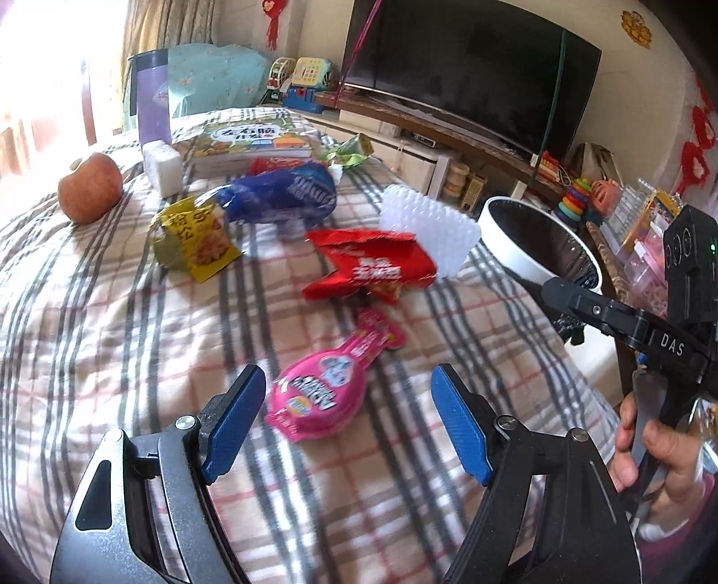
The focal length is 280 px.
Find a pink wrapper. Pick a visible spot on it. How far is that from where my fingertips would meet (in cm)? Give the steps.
Where the fingertips would meet: pixel (344, 368), depth ≈ 13.1 cm
Pink wrapper: pixel (317, 394), depth ≈ 13.1 cm
Forward = object depth − fingertip depth = 13.1 − 13.1 = 0.0 cm
Right of the fingertips ≈ -1.3 cm
Down from the fingertips ≈ 1.4 cm
Distance = √(forward² + right² + down²) = √(0.0² + (-1.3)² + 1.4²) = 1.9 cm
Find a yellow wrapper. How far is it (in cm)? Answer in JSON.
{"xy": [190, 240], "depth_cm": 16.9}
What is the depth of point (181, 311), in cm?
16.8
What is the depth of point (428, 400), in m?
0.155
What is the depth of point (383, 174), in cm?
35.2
